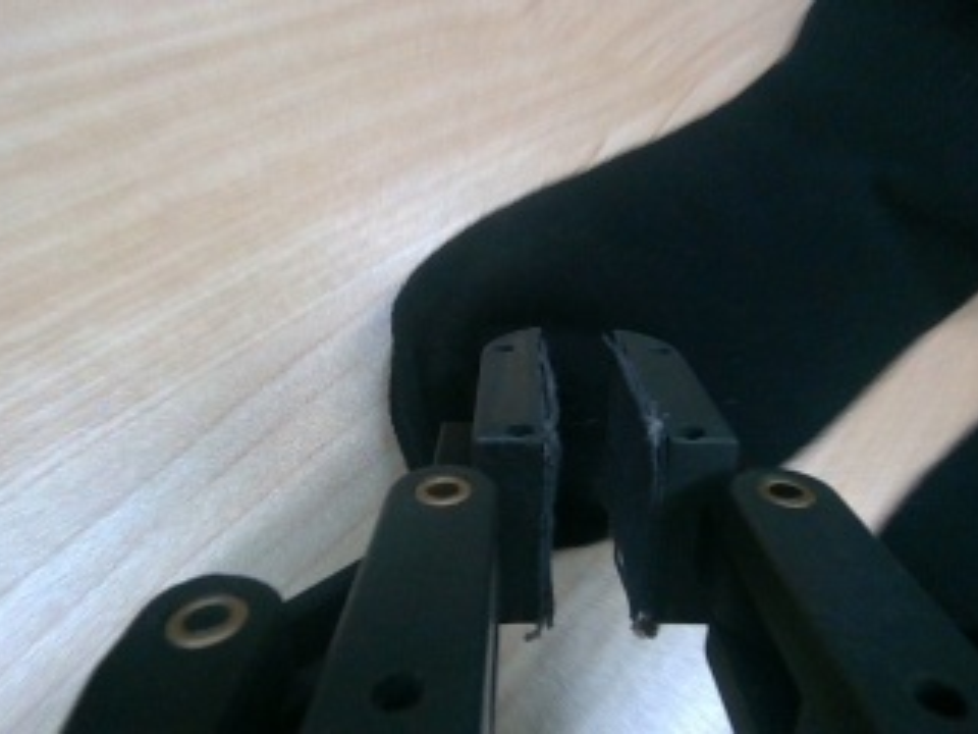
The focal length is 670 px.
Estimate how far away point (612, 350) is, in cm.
10.0
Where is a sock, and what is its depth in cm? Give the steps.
Location: (780, 237)
Edges: (654, 145), (829, 417)
Apparent size = √((829 − 654)² + (417 − 145)²) = 323 px
Actual size ≈ 8.0 cm
Depth = focal length × actual size ÷ apparent size = 670 × 8.0 ÷ 323 = 16.6 cm
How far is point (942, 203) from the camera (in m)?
0.182
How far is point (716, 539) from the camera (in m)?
0.074
